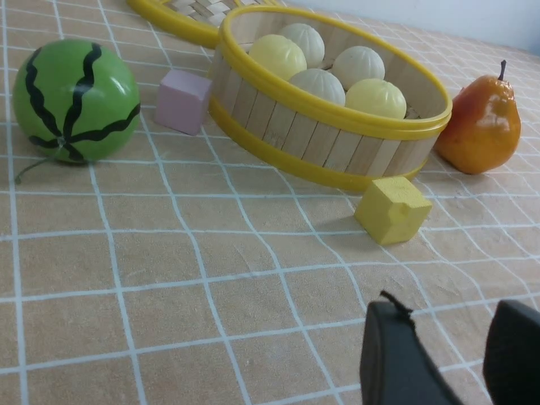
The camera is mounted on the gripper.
<question>Ignore everything else; how wide is the watermelon ball at x=76, y=103 in metres?</question>
<answer>0.071</answer>
